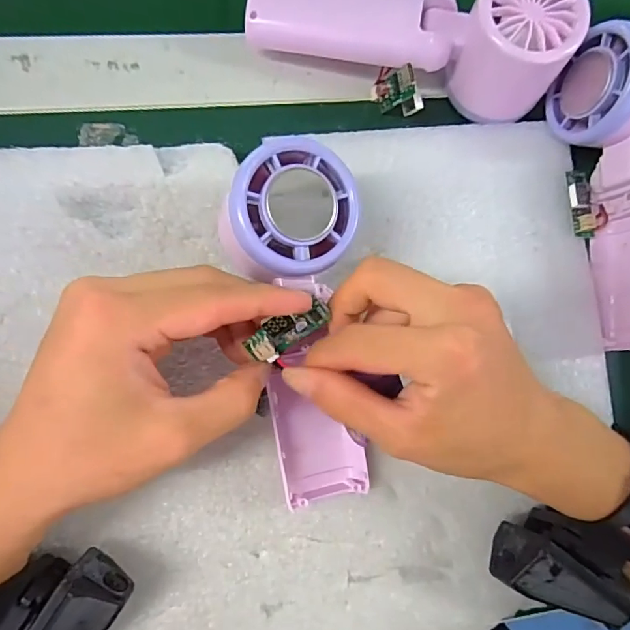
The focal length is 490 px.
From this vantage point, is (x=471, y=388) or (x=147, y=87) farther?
(x=147, y=87)

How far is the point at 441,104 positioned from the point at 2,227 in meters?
0.25

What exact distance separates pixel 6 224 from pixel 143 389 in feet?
0.45

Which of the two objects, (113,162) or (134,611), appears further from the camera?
(113,162)

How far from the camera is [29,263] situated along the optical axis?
243 millimetres

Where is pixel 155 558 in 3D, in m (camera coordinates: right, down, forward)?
(-0.079, 0.120, 0.230)

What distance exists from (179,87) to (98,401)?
0.19 meters

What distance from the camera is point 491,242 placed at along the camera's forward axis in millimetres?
281

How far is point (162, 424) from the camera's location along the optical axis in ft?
0.56

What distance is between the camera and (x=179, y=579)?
0.23m

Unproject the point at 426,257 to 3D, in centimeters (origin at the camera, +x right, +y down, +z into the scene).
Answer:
(6.1, -3.0, 27.2)

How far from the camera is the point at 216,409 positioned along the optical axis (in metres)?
0.18

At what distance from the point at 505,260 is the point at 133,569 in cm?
25.5

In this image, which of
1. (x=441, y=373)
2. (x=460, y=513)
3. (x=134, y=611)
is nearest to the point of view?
(x=441, y=373)

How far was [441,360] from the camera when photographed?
0.18 m

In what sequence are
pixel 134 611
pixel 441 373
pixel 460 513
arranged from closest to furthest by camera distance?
pixel 441 373
pixel 134 611
pixel 460 513

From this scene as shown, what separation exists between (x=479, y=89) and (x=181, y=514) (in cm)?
27.5

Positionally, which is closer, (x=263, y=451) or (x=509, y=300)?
(x=263, y=451)

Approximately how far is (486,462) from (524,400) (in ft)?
0.10

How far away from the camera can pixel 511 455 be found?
8.04 inches

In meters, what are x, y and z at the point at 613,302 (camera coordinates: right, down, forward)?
(0.170, -0.006, 0.283)

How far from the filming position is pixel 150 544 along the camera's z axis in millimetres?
230

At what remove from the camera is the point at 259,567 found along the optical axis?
0.23 m
